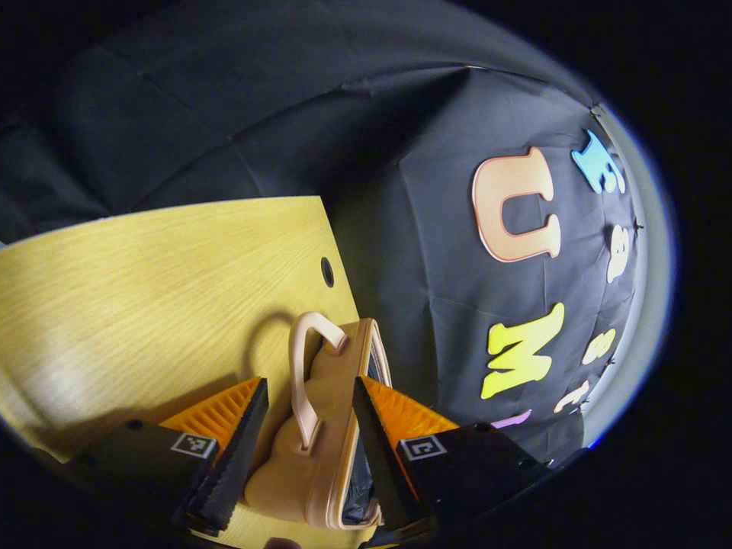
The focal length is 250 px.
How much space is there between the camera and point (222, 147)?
1.090 ft

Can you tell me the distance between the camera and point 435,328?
0.560 m

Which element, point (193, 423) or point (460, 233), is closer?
point (193, 423)

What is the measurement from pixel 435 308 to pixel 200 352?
50.5 cm

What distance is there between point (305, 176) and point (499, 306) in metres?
0.553

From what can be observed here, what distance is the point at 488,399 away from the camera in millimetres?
677

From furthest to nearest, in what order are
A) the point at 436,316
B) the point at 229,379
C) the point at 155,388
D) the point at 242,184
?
the point at 436,316
the point at 242,184
the point at 229,379
the point at 155,388

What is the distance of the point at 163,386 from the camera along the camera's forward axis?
67 mm

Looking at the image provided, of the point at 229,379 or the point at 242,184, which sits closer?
the point at 229,379

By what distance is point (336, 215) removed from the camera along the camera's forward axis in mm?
460

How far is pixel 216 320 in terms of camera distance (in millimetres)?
116

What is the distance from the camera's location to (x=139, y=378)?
0.056 m

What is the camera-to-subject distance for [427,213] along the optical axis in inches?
17.59

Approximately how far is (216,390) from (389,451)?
0.097 metres

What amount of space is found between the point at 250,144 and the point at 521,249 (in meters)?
0.629

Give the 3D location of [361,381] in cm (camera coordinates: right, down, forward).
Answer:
(0.0, 7.0, 12.7)

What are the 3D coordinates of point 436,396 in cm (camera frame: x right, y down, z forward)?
(24.9, 44.2, 67.2)

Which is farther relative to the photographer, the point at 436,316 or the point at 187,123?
the point at 436,316

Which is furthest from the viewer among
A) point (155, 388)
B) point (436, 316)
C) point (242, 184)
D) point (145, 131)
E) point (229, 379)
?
point (436, 316)

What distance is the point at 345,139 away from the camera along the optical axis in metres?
0.387

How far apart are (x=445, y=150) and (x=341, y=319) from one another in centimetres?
40.2

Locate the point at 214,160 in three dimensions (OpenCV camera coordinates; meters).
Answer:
(-0.280, -0.258, 0.351)

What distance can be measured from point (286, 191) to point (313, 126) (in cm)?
16.4
